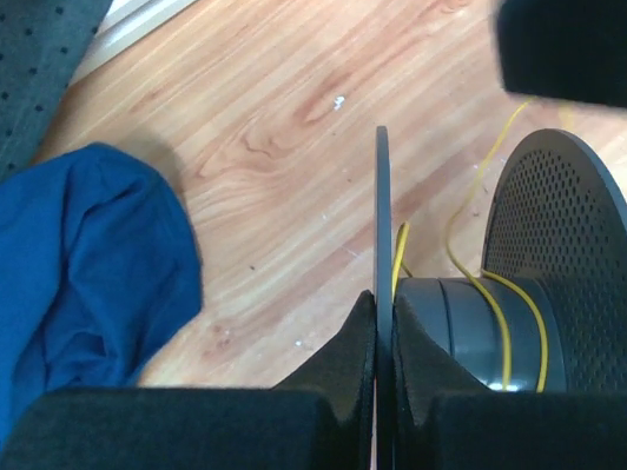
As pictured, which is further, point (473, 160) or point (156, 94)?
point (156, 94)

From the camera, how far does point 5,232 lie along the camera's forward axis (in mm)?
338

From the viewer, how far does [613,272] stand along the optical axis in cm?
13.0

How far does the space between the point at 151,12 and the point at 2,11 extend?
9.4cm

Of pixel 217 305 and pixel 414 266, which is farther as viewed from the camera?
pixel 217 305

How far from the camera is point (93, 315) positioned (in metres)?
0.344

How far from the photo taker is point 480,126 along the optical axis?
0.341m

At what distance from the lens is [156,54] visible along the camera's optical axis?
38.6cm

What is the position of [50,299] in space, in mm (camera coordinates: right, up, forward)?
(-160, -40, 338)

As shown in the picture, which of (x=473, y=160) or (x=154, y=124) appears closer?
(x=473, y=160)

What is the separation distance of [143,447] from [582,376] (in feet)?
0.471

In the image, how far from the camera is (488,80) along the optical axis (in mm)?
340

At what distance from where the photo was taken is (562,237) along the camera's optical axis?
0.160m

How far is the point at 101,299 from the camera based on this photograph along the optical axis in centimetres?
34.3

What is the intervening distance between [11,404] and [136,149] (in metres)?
0.181

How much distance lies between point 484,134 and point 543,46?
310 millimetres

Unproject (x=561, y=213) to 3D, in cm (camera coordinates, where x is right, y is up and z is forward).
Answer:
(8.4, 0.7, 16.1)

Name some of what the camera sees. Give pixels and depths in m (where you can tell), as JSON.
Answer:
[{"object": "thin yellow wire", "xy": [506, 337]}, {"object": "hub", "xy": [457, 331], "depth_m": 0.158}]
